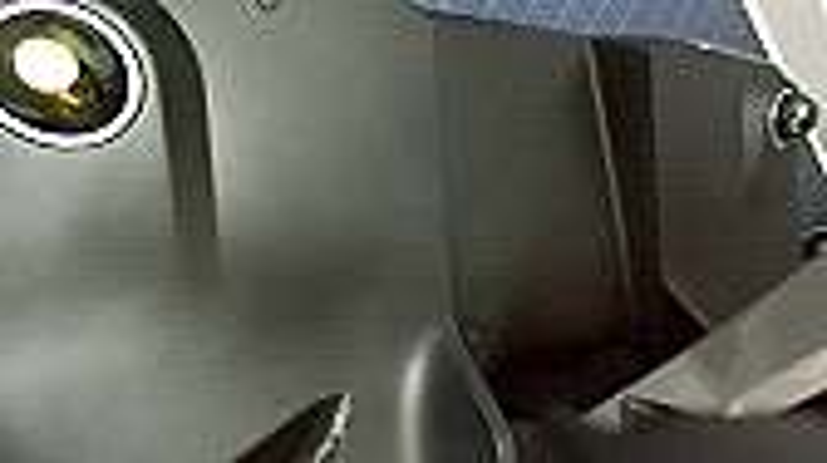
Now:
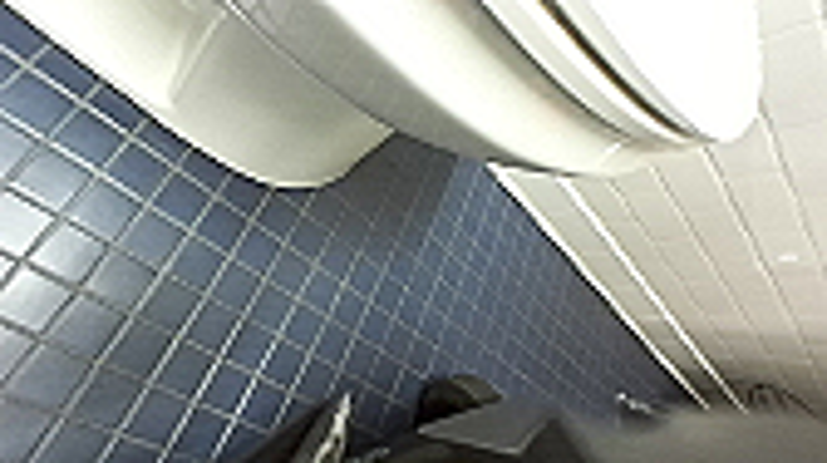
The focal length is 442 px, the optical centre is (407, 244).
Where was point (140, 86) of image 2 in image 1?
out of view
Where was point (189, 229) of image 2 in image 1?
out of view
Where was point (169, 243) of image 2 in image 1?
out of view
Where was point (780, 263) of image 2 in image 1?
out of view
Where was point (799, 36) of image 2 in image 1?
out of view
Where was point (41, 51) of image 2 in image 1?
out of view
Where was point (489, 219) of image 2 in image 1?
out of view
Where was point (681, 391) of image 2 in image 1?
out of view
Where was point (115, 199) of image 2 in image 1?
out of view
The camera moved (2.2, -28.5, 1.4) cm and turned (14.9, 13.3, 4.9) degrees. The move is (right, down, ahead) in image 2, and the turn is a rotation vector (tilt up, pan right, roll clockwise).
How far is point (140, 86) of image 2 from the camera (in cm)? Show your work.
In image 1: out of view, so can't triangulate
Depth by eye ~ 46.5 cm
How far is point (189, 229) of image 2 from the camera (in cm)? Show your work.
In image 1: out of view, so can't triangulate
Depth by eye ~ 50.6 cm
